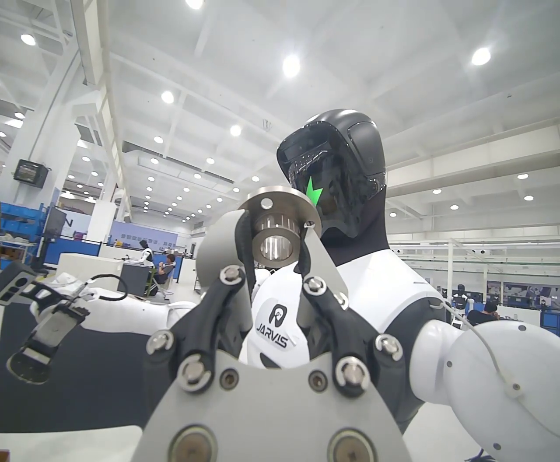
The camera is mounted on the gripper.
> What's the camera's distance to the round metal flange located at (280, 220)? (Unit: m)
0.119 m.
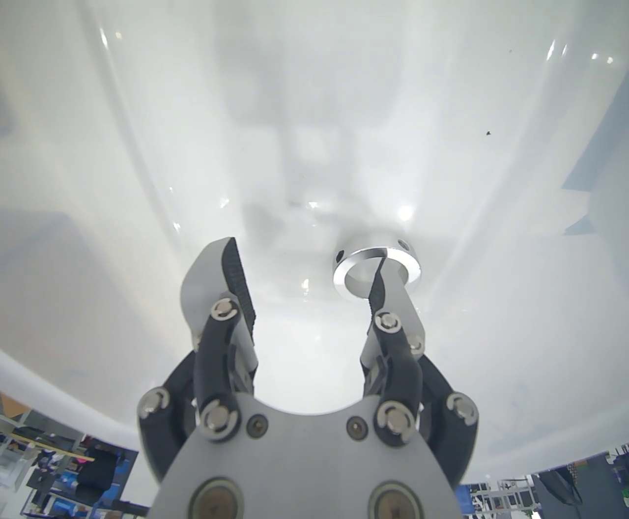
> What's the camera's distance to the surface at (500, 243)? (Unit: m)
0.129 m.
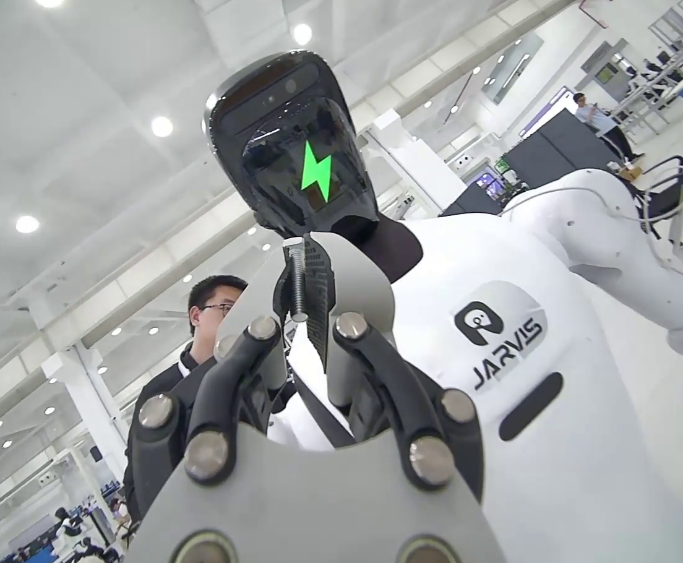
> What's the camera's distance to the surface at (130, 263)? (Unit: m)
4.701 m.
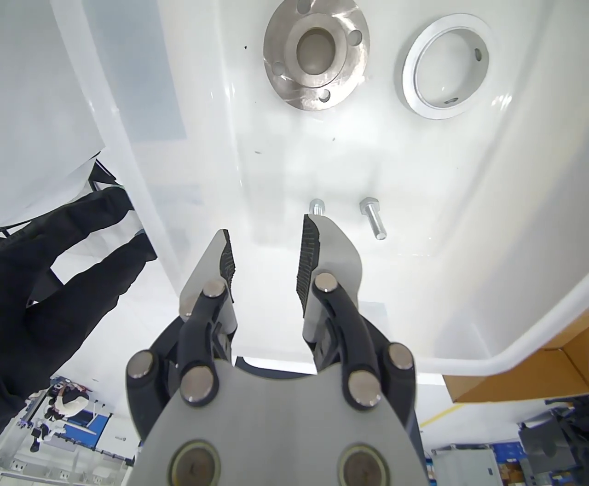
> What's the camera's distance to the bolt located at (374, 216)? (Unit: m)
0.156 m.
